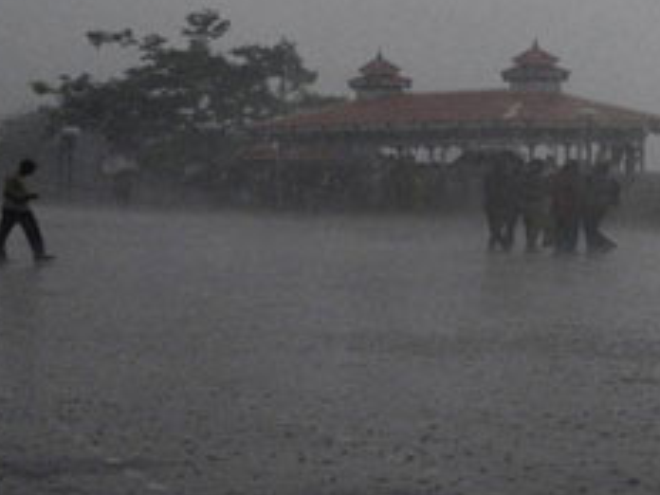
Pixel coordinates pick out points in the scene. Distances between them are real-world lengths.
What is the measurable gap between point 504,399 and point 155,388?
78.7 inches

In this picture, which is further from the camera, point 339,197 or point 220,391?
point 339,197

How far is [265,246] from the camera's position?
36.1m

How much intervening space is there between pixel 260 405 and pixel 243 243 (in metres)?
26.8

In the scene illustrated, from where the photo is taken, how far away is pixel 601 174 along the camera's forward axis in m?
33.6

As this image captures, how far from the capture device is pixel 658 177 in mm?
58267

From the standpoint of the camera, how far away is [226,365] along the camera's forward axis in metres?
13.2

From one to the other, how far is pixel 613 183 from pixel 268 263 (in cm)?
782

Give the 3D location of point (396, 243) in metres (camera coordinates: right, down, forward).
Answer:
(1.19, -0.08, 37.19)

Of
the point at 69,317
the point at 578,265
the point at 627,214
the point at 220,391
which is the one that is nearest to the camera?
the point at 220,391

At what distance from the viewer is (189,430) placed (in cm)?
979

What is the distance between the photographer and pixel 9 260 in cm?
2998

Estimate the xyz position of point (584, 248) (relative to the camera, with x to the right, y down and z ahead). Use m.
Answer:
(4.51, 0.03, 36.72)

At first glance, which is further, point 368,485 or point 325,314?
point 325,314

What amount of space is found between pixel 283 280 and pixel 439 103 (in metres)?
40.4

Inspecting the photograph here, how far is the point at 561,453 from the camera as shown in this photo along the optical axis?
29.5ft

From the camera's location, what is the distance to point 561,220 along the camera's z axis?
108 ft

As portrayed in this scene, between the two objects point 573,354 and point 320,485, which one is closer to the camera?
point 320,485

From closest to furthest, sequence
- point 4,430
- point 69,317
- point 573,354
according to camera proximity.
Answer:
point 4,430 → point 573,354 → point 69,317

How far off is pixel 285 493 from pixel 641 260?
77.6 feet

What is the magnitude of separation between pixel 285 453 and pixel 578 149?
5248cm

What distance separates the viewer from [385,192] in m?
62.0

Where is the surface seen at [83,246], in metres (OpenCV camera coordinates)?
(-4.13, -0.03, 35.51)
